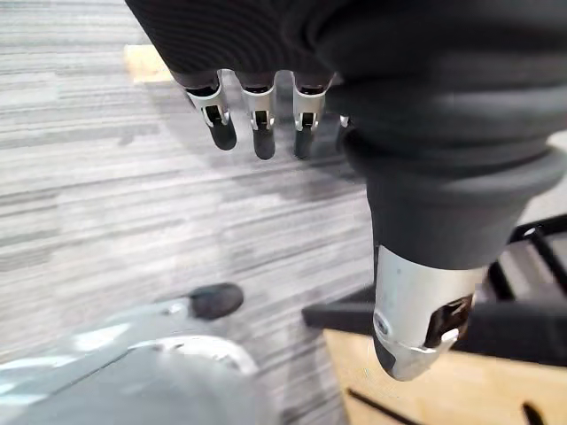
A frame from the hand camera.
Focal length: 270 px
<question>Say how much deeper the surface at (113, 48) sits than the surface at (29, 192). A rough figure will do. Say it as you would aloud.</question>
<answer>twelve centimetres</answer>
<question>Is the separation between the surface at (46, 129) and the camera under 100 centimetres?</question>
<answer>yes</answer>
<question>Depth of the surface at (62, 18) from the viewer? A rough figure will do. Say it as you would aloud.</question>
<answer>sixty-three centimetres</answer>
